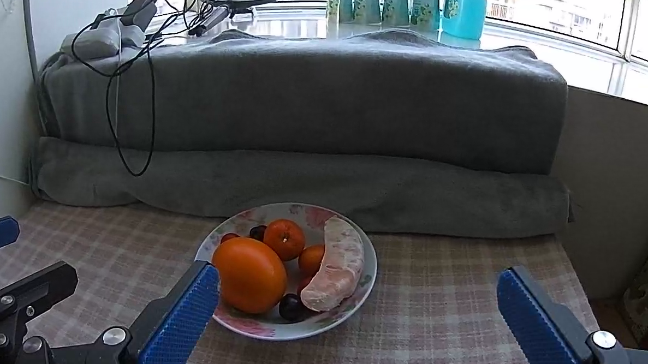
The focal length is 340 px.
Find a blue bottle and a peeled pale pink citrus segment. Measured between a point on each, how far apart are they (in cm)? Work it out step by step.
Blue bottle: pixel (464, 9), depth ≈ 58.7 cm
Peeled pale pink citrus segment: pixel (334, 282), depth ≈ 26.7 cm
Offset in the image plane ≈ 47.1 cm
Depth offset = 58.7 - 26.7 = 32.0 cm
Straight-line distance = sqrt(offset in the image plane^2 + depth offset^2) = sqrt(47.1^2 + 32.0^2) = 56.9 cm
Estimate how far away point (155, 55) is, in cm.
36.6
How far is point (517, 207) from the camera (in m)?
0.373
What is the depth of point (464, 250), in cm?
37.5
